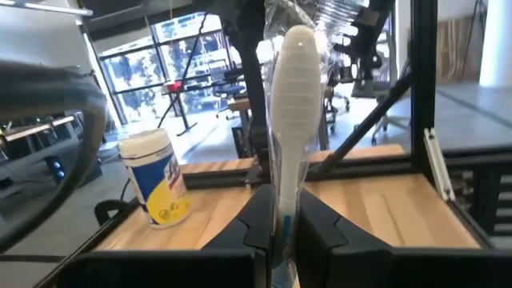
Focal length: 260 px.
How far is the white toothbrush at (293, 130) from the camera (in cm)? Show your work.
Real span ≈ 1.4 cm
Opposite edges: (272, 129), (316, 132)
Span in the image = √((316 - 272)² + (132 - 129)²) = 44 px
Distance from the camera = focal length × real span / span in the image = 260 × 1.4 / 44 = 8.3 cm
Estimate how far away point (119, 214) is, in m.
0.656
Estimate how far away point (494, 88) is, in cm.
367.9
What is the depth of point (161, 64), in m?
4.775
